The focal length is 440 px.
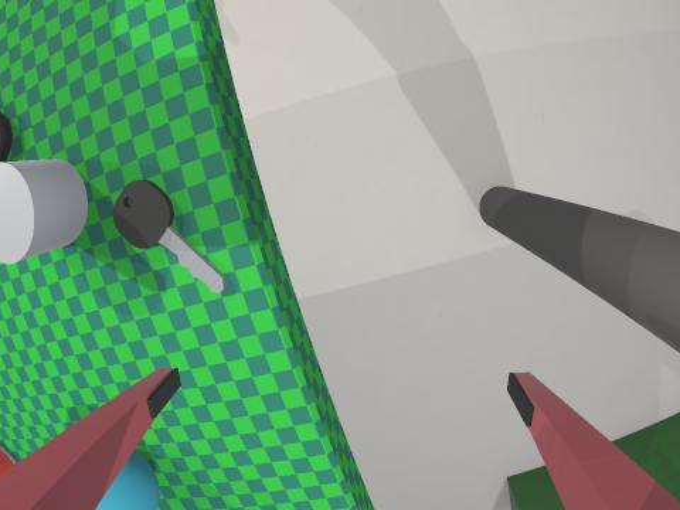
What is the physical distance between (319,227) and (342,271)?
0.104m

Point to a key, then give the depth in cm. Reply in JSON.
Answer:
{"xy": [157, 228], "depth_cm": 14.9}

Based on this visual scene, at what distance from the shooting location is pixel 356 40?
809mm

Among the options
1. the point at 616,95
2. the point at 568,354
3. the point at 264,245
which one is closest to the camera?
the point at 264,245

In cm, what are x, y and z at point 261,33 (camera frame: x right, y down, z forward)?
(-17.1, -46.2, 82.1)

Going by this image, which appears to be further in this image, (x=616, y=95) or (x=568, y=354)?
(x=568, y=354)

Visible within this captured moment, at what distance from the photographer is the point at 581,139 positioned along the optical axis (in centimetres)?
80.6

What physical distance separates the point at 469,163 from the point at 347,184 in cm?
25.2

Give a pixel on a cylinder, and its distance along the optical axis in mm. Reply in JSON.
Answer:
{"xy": [29, 207], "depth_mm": 122}

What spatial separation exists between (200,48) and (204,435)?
154 mm

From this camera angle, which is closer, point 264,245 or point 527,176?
point 264,245

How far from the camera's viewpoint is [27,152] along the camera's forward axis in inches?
5.96

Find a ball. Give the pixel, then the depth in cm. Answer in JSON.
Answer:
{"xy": [133, 488], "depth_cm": 14.9}

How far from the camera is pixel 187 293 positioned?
0.157m

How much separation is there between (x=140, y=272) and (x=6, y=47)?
0.416 feet

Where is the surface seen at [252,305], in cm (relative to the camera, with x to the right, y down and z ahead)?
(-3.2, 1.8, 15.5)

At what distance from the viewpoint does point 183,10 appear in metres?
0.134

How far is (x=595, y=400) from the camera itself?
930mm

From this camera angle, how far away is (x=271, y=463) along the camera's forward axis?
0.561 ft

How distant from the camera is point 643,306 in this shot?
0.278 meters
